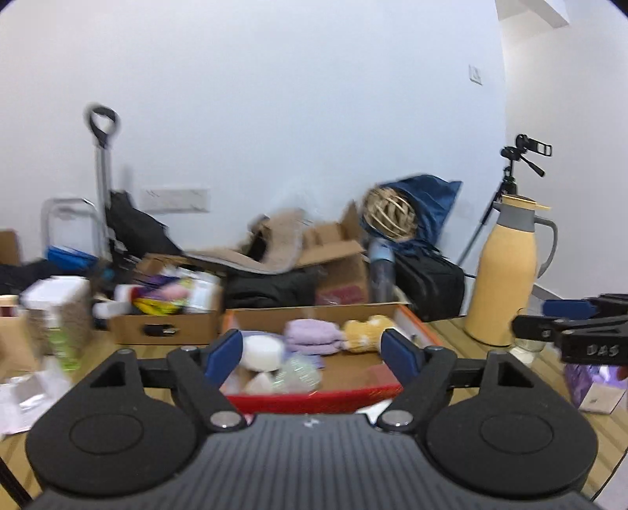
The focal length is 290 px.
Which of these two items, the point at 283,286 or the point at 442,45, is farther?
the point at 442,45

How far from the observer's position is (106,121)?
70.8cm

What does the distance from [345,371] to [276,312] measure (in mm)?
159

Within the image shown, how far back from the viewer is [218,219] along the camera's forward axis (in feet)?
3.291

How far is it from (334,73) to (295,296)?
841mm

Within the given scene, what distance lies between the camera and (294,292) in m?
0.593

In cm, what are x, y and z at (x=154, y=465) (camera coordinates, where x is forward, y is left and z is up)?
(4.0, 3.0, -3.9)

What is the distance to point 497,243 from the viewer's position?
0.492 meters

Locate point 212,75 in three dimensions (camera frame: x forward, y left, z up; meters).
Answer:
(0.836, 0.352, 0.659)

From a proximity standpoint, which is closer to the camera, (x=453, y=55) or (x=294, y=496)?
(x=294, y=496)

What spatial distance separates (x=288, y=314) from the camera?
514 millimetres

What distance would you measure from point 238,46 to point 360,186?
0.711 metres

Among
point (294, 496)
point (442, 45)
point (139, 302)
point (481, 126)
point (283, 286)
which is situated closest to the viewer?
point (294, 496)

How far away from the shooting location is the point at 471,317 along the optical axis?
0.554 m

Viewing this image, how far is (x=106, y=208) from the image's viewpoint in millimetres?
692

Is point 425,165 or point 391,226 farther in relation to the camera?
point 425,165

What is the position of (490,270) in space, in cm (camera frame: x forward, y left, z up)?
(50.3, -35.1, -1.5)

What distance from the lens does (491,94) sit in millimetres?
1059

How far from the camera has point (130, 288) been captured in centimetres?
48.9

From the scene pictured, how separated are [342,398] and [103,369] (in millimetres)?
292

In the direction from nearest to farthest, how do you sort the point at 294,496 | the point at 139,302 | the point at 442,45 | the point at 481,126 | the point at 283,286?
the point at 294,496 < the point at 139,302 < the point at 283,286 < the point at 442,45 < the point at 481,126

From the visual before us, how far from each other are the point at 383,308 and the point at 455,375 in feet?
1.538

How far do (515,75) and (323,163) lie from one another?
141.2 centimetres
